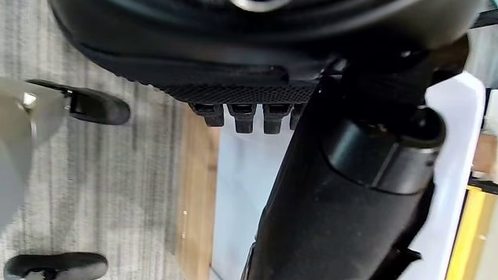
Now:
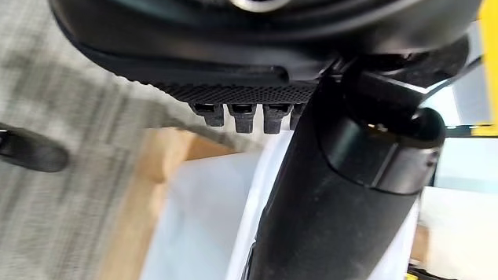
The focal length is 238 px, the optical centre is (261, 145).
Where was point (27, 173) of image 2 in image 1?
[100, 127]
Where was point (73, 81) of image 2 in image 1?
hidden
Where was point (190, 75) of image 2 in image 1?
on the gripper
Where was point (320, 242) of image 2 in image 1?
on the gripper
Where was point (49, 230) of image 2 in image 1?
[132, 172]
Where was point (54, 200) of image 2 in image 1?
[129, 148]
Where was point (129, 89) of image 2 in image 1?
hidden
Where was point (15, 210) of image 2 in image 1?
[102, 159]
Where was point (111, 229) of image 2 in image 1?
[180, 166]
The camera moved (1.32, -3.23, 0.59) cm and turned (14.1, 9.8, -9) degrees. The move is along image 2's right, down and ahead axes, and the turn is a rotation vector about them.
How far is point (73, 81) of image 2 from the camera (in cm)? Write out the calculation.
Match in image 1: hidden, so can't triangulate
Depth by eye ≈ 47.9 cm
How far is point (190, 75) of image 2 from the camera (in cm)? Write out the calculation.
Match in image 1: it moves with the camera, so can't triangulate
Depth by eye ≈ 6.2 cm
